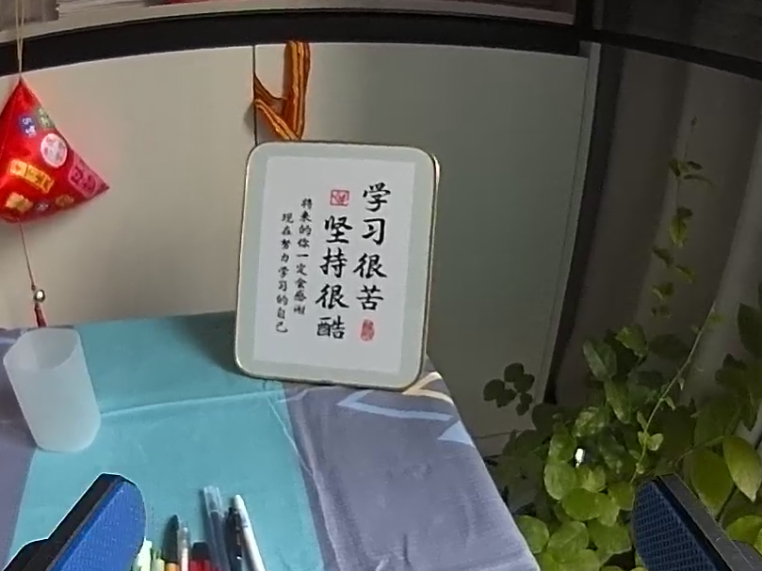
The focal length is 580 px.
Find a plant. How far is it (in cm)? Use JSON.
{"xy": [648, 420], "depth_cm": 62.6}
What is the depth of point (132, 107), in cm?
74.1
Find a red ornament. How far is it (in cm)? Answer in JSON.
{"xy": [36, 174], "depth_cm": 64.6}
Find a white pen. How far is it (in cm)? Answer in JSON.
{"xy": [251, 547], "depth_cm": 39.5}
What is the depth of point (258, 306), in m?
0.582
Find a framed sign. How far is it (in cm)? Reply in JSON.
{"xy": [334, 263], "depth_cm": 57.4}
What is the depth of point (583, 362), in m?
1.139
